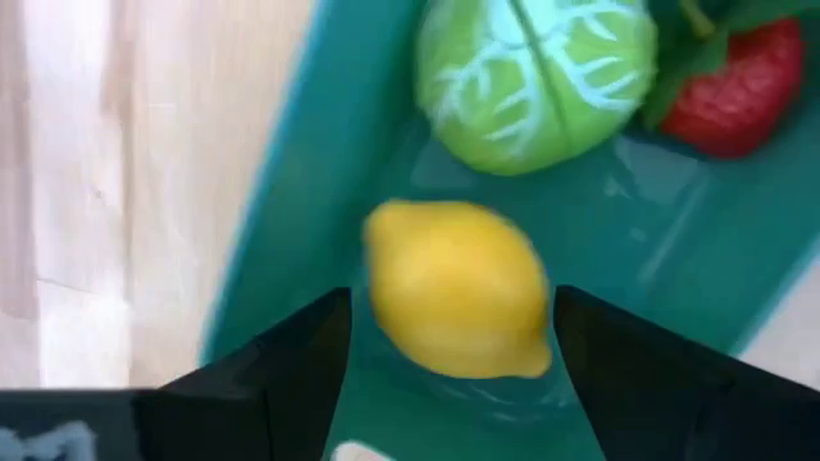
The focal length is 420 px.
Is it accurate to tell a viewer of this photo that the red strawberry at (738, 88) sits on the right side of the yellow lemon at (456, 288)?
yes
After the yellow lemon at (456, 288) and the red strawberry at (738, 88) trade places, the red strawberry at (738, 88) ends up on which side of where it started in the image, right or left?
left
